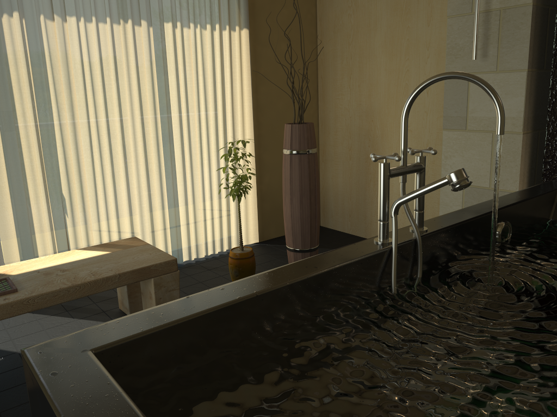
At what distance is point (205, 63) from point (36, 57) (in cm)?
106

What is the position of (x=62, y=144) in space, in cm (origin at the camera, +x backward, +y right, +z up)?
(-280, -125, 33)

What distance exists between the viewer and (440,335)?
107 centimetres

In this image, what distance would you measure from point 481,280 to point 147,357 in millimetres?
931

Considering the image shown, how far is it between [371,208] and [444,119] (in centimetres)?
114

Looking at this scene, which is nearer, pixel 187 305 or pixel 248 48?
pixel 187 305

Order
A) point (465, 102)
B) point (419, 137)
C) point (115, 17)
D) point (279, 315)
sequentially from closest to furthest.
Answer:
1. point (279, 315)
2. point (465, 102)
3. point (115, 17)
4. point (419, 137)

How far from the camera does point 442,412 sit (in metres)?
0.81

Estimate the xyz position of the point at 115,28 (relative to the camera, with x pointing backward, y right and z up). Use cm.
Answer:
(-288, -97, 103)

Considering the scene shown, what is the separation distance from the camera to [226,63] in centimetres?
338

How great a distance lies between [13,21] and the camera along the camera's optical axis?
255 cm

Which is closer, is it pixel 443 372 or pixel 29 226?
pixel 443 372

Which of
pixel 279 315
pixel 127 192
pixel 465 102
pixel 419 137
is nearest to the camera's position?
pixel 279 315

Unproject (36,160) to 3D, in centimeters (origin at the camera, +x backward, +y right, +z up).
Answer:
(-274, -137, 23)

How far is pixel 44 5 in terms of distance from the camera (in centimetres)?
263

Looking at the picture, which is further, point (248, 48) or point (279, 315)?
point (248, 48)

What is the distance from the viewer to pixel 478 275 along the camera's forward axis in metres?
1.40

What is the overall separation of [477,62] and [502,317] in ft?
6.03

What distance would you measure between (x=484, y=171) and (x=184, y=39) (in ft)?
6.67

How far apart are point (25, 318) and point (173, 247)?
40.3 inches

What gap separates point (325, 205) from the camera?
4.18m

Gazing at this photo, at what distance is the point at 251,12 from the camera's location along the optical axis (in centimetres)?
350

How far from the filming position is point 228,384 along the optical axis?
0.91 meters
